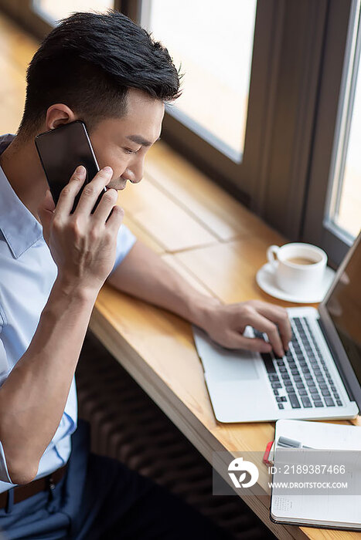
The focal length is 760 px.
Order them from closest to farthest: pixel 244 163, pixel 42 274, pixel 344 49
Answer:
pixel 42 274, pixel 344 49, pixel 244 163

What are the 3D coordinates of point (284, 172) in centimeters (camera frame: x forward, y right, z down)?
(179, 25, -23)

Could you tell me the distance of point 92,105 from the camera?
3.79 ft

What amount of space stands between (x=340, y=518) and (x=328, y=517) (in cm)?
2

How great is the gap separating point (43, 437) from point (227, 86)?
124 centimetres

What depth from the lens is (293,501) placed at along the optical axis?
42.6 inches

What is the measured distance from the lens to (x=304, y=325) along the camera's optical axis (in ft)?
4.80

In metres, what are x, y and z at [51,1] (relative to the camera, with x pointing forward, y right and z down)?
(2.73, -0.46, -0.97)

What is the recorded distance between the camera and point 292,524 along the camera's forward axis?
1.06 m

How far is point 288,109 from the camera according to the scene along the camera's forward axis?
1718 mm

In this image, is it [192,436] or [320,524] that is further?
[192,436]

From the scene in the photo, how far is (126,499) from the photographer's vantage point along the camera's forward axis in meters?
1.46

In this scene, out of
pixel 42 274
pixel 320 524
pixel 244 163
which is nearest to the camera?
pixel 320 524

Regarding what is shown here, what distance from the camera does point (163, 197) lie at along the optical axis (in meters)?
1.95

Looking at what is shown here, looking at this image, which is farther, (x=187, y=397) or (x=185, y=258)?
(x=185, y=258)

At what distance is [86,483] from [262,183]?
0.83 meters

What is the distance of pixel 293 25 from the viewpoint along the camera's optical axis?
1.64 metres

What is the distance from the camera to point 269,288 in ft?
5.25

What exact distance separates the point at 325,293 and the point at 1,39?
1.75 meters

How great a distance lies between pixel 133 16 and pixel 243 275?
102 centimetres

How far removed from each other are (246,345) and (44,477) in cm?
44

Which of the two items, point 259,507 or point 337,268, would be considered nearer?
point 259,507

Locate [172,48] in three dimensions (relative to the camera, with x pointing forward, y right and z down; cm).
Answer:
(222, -2, -65)
